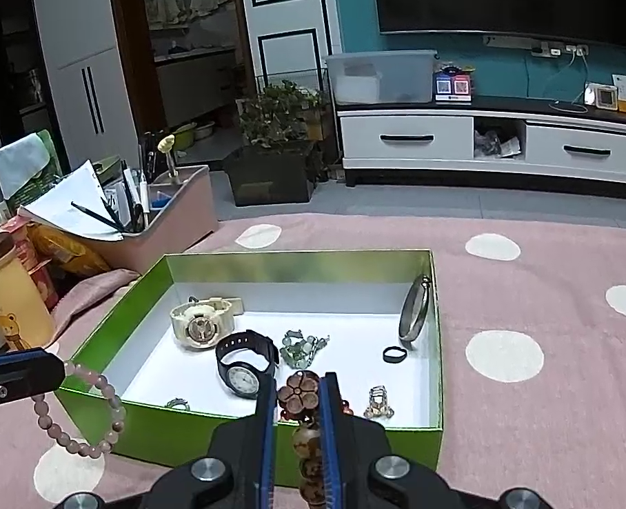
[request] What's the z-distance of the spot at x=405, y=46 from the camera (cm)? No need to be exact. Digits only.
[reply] 189
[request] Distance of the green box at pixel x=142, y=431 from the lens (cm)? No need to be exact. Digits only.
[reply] 26
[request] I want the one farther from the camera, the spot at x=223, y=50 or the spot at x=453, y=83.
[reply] spot at x=223, y=50
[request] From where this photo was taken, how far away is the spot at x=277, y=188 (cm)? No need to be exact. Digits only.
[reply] 190
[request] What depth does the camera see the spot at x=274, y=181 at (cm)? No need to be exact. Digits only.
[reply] 189
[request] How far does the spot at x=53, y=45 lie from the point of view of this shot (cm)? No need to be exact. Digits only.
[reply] 238
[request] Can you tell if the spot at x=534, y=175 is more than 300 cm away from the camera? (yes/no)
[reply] no
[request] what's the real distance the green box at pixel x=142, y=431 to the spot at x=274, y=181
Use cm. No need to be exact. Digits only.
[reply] 170
